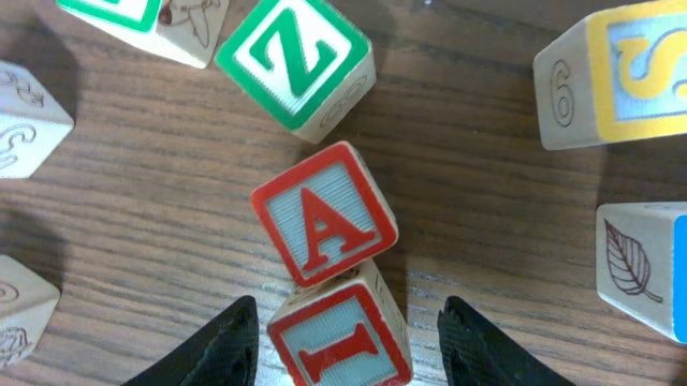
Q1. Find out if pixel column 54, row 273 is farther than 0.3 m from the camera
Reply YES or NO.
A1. NO.

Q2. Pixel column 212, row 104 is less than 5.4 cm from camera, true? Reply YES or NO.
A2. NO.

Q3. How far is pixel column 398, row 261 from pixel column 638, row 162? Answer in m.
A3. I get 0.079 m.

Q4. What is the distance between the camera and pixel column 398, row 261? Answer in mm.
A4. Approximately 115 mm.

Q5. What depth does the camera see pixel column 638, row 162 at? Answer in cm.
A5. Around 10.5 cm.

